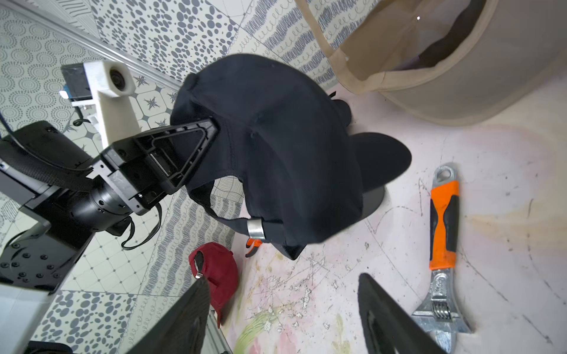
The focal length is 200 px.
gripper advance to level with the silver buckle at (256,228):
7.7 cm.
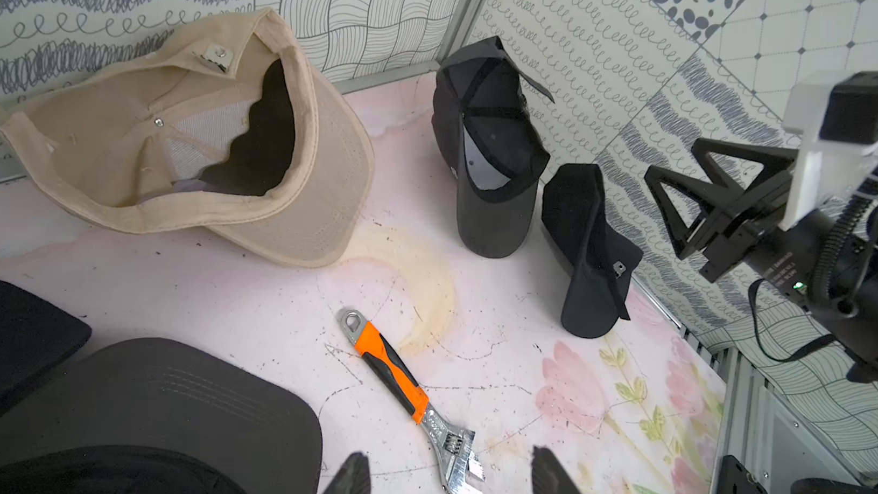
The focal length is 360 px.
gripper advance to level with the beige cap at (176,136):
32.4 cm.
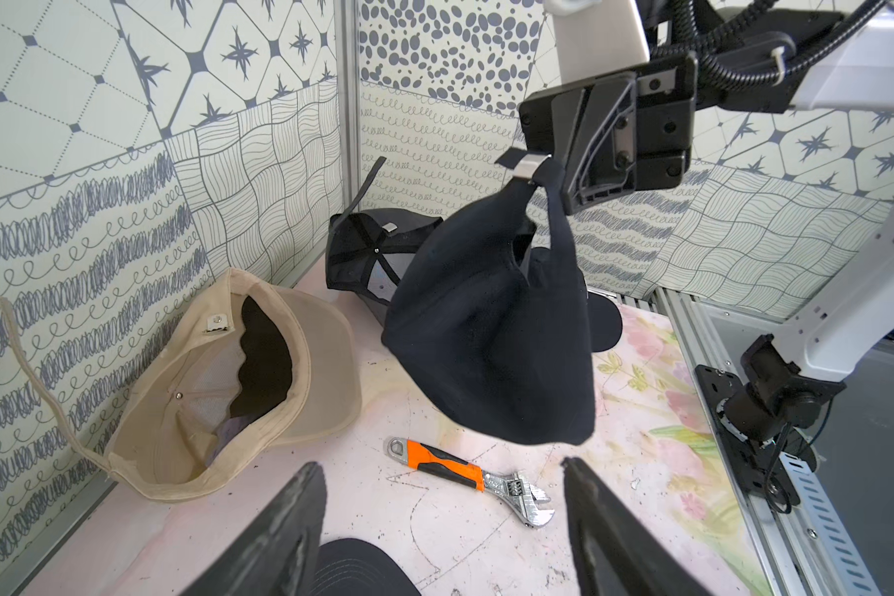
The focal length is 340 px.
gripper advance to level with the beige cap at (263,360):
29.1 cm.
